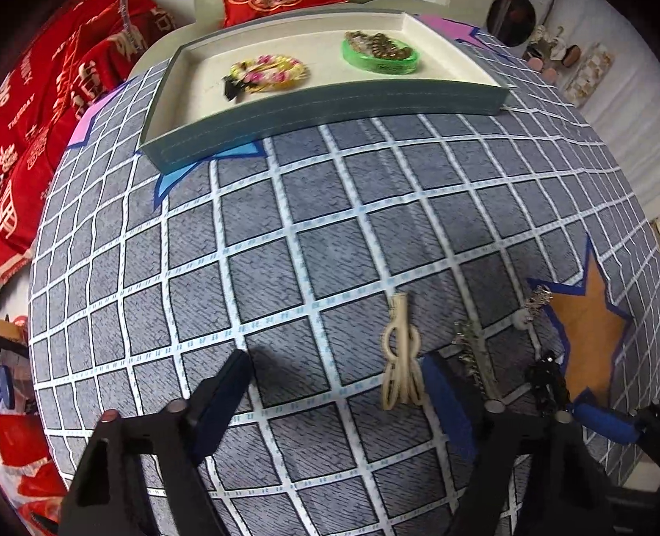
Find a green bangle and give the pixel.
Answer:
(379, 56)

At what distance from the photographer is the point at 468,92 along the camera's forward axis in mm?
148

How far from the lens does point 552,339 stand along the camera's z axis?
0.375 ft

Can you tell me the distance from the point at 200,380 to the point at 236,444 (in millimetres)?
38

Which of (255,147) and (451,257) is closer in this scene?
(451,257)

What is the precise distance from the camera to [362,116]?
165 millimetres

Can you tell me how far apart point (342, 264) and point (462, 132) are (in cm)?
14.6

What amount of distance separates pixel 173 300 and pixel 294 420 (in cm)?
9.1

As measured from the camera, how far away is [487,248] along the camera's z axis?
13.3cm

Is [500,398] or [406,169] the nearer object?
[500,398]

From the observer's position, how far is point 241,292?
0.127 metres

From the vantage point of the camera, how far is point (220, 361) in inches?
4.58

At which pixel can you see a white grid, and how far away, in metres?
(265, 231), 0.138 metres

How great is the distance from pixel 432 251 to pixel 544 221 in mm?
104

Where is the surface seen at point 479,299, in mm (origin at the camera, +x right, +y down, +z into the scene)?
(80, 16, 124)

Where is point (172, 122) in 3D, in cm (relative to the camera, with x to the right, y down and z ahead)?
(-13.3, -12.5, 16.6)

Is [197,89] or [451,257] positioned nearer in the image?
[451,257]

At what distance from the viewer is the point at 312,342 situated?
119mm

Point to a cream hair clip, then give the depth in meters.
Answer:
(401, 354), 0.115 meters

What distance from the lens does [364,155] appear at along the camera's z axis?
0.154 m
